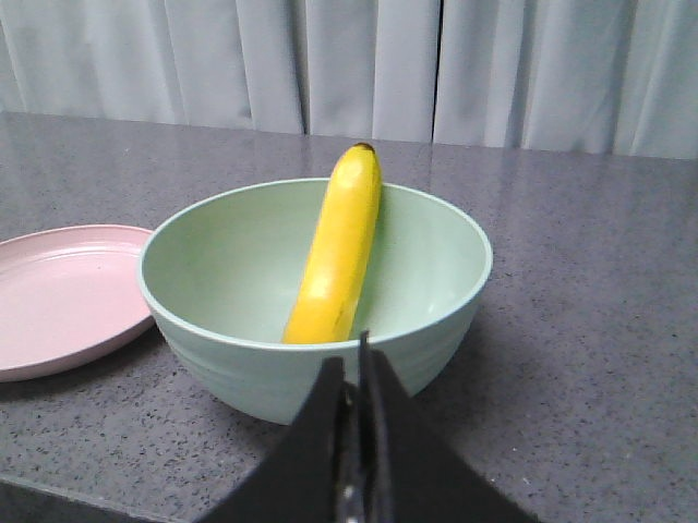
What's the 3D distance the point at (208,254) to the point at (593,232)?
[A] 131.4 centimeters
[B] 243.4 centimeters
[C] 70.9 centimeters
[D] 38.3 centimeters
D
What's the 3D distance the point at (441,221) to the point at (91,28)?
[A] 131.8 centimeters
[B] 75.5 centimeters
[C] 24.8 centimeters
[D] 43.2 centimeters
B
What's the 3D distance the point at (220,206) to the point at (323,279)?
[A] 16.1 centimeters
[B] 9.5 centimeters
B
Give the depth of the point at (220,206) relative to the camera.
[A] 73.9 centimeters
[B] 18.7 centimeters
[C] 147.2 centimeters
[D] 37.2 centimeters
D
